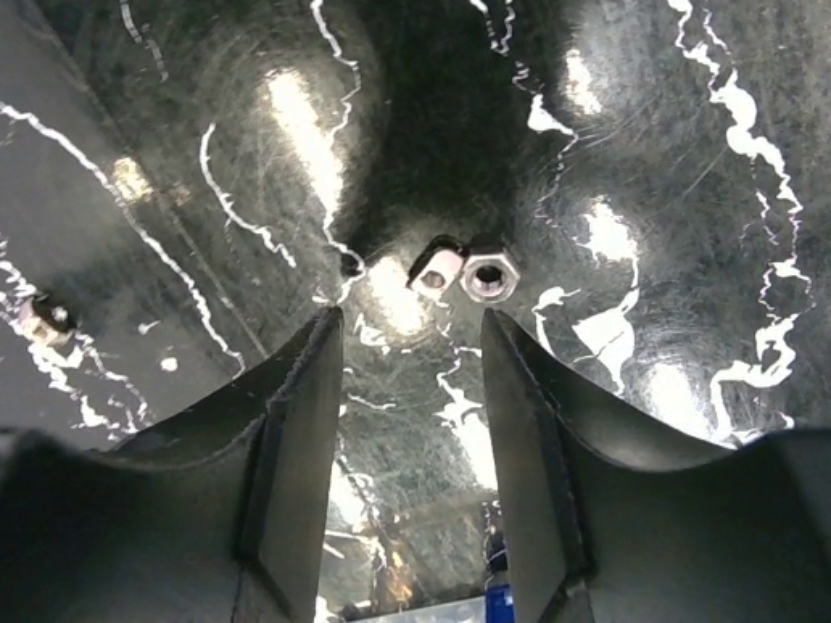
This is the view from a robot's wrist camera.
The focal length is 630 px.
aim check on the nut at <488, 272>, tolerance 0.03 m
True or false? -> true
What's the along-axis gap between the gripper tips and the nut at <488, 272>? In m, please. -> 0.014 m
